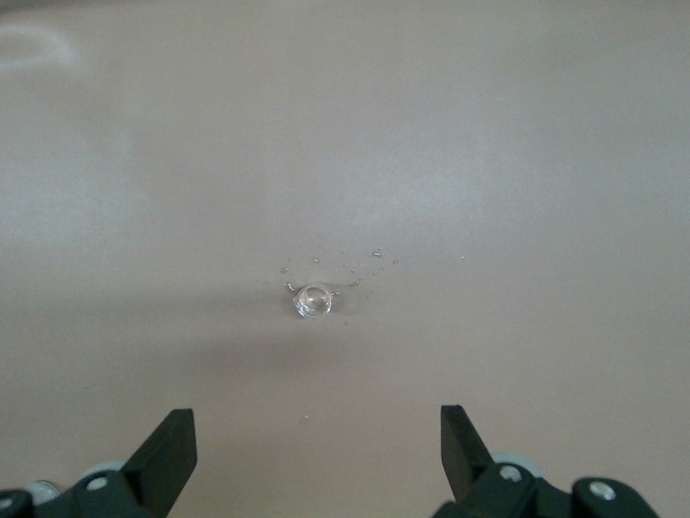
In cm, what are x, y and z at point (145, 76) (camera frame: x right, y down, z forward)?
(-31.0, -28.3, 63.3)

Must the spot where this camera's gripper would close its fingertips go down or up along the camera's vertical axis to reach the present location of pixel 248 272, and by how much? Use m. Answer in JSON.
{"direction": "up", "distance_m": 0.042}

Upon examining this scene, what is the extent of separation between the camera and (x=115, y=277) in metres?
0.65

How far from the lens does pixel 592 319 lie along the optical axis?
0.67 metres

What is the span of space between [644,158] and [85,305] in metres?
0.91

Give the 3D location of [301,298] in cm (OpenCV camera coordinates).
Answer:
(-7.2, 5.9, 65.8)

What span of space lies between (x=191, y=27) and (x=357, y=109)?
281mm

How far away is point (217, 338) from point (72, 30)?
20.37 inches

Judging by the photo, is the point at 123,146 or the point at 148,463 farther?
the point at 123,146

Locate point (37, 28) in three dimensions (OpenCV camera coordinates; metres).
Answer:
(-0.469, -0.351, 0.627)

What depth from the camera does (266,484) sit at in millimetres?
679

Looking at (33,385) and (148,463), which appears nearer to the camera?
(148,463)

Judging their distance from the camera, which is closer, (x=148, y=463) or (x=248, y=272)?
(x=148, y=463)

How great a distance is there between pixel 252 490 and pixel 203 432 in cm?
12.7

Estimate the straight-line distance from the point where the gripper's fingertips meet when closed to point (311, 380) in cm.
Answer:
52.3

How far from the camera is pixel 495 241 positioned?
0.66 m

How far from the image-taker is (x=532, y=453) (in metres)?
0.68

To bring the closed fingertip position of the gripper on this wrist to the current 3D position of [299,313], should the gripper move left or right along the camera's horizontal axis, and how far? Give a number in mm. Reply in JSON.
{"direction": "left", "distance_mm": 65}

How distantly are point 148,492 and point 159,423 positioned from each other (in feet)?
2.09

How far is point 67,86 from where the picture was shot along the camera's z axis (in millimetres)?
633

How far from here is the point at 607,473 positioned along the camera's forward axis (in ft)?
2.25

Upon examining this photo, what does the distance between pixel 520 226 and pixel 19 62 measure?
31.86 inches

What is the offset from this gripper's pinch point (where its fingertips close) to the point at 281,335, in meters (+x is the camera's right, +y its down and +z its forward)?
(-0.093, 0.058, 0.497)

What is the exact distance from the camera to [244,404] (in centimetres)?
66.8

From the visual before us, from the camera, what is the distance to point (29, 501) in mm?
100
